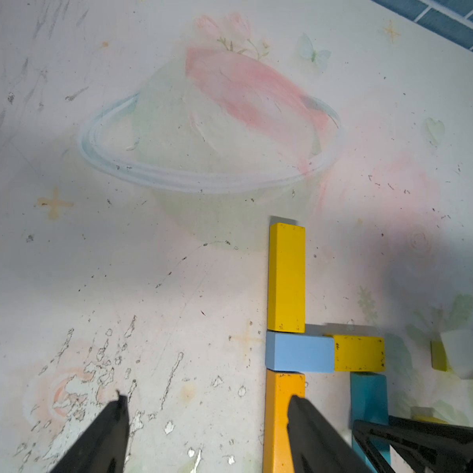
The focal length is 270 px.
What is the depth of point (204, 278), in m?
0.227
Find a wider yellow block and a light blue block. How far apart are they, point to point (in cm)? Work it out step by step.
Wider yellow block: pixel (359, 352), depth ≈ 24.4 cm
Light blue block: pixel (296, 352), depth ≈ 22.4 cm
Difference across the image ≈ 6.5 cm
Depth difference = 24.4 - 22.4 = 2.0 cm
Straight-line distance = √(difference across the image² + depth difference²) = √(6.5² + 2.0²) = 6.8 cm
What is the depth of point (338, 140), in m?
0.296
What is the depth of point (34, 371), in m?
0.182
